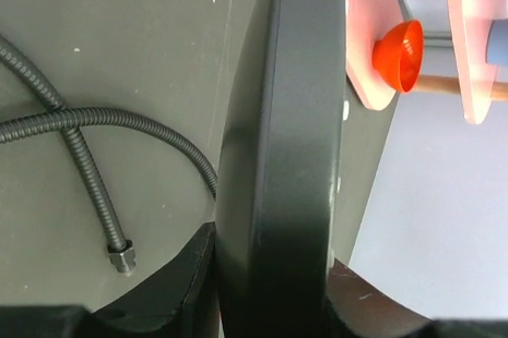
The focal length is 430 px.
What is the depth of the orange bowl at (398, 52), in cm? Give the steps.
True size ≈ 9.8 cm
Edge pixels: (398, 25), (398, 91)
Apparent size = 91 - 25 = 66 px
Distance = focal length × true size / apparent size = 430 × 9.8 / 66 = 63.8 cm
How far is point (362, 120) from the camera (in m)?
0.784
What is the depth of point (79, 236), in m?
0.352
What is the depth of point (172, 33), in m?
0.386
